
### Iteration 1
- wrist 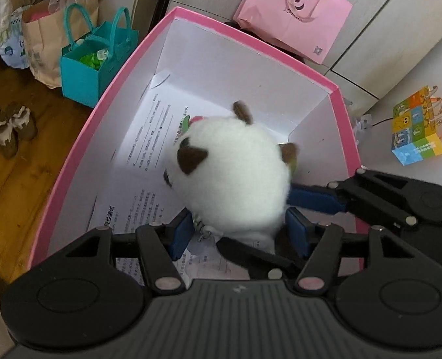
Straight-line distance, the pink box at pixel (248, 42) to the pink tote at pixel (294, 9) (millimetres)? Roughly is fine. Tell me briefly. Around 550 mm, point to point.
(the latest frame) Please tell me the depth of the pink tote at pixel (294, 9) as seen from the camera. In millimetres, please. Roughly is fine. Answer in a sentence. The camera is 579 mm from the pink tote at pixel (294, 9).

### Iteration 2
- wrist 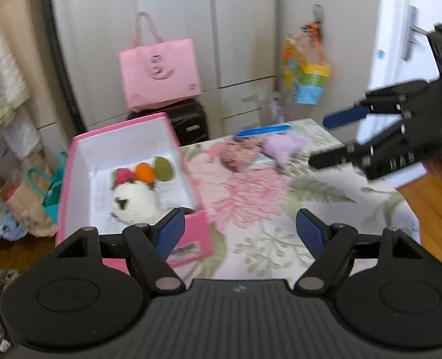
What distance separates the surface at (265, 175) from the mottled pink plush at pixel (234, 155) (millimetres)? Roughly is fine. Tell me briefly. About 76 mm.
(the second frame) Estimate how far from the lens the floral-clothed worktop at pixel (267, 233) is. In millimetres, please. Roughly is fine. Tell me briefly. Close to 387 mm.
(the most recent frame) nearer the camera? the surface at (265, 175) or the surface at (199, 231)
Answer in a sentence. That would be the surface at (199, 231).
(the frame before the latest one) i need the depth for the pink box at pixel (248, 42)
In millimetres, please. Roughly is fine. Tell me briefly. Roughly 217 mm from the viewpoint.
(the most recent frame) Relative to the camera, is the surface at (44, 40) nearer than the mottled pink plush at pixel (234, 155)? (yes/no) No.
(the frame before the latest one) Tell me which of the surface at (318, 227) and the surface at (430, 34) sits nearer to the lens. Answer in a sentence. Pretty sure it's the surface at (318, 227).
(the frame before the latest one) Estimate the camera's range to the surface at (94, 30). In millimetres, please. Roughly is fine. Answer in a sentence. I'd say 687 mm.
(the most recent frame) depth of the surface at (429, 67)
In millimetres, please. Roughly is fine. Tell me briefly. Approximately 674 mm.
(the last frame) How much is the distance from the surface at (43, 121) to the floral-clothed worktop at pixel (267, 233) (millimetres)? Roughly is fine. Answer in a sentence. I get 1220 mm.
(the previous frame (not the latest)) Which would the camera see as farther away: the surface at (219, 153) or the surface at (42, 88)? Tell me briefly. Farther: the surface at (42, 88)
